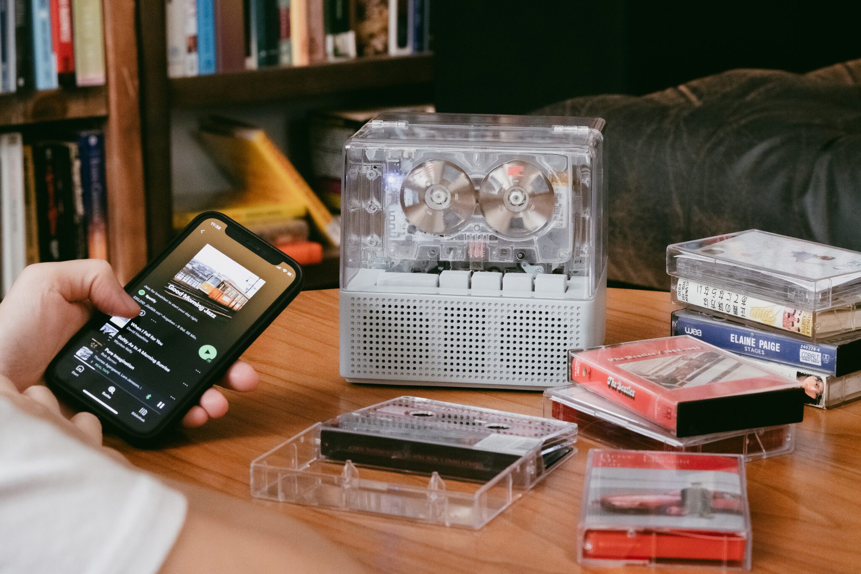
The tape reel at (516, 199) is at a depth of 85 centimeters.
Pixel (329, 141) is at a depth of 178 centimeters.
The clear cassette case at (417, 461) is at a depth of 72 centimeters.
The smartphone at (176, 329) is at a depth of 79 centimeters.
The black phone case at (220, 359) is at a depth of 78 centimeters.
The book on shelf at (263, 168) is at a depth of 169 centimeters.
